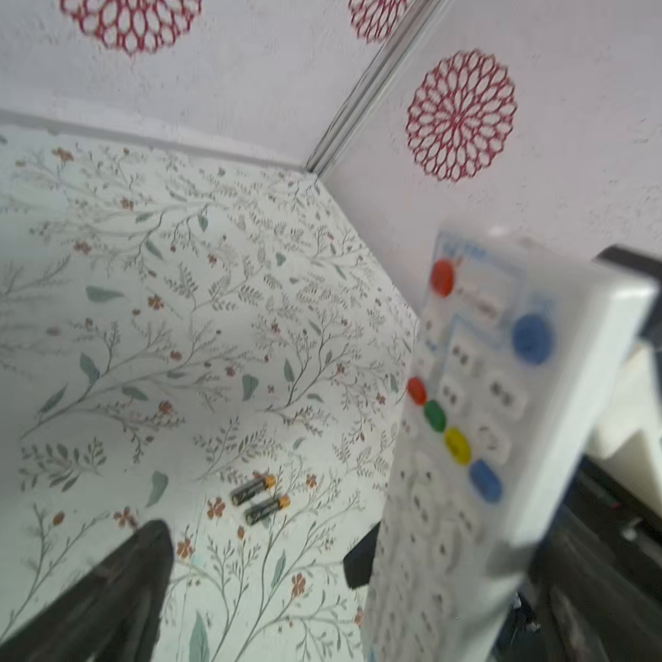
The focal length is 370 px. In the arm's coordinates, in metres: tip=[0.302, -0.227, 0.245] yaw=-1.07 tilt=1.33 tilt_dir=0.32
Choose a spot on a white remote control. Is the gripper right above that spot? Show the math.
White remote control: pixel (472, 463)
Spot straight below the gripper: (110, 659)
Gap right in the picture: about 0.009 m
Gap up in the picture: about 0.009 m
Picture right, in the arm's axes = (cos(yaw), sin(yaw)) = (cos(-1.07), sin(-1.07)) = (0.480, -0.877)
Picture up, in the arm's axes = (-sin(yaw), cos(yaw)) = (0.877, 0.480)
Move = gap right * picture right + gap up * picture up = 0.009 * (0.480, -0.877) + 0.009 * (0.877, 0.480) = (0.012, -0.004) m
Goal = tip + move = (0.302, -0.227) + (0.012, -0.004) = (0.314, -0.231) m
Length of the move = sqrt(0.012^2 + (-0.004)^2) = 0.013 m
Lined up (within 0.02 m)? 0.013 < 0.02, so yes
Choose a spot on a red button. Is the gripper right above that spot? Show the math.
Red button: pixel (443, 274)
Spot straight below the gripper: (110, 659)
Gap right in the picture: about -0.011 m, after correcting for the viewing angle (in raw pixels, the point is right of the landing spot)
Gap up in the picture: about 0.040 m
Picture right, in the arm's axes = (cos(yaw), sin(yaw)) = (cos(-1.07), sin(-1.07)) = (0.480, -0.877)
Picture up, in the arm's axes = (-sin(yaw), cos(yaw)) = (0.877, 0.480)
Move = gap right * picture right + gap up * picture up = -0.011 * (0.480, -0.877) + 0.040 * (0.877, 0.480) = (0.030, 0.029) m
Goal = tip + move = (0.302, -0.227) + (0.030, 0.029) = (0.332, -0.198) m
Length of the move = sqrt(0.030^2 + 0.029^2) = 0.042 m
Lined up (within 0.02 m)? 0.042 >= 0.02, so no
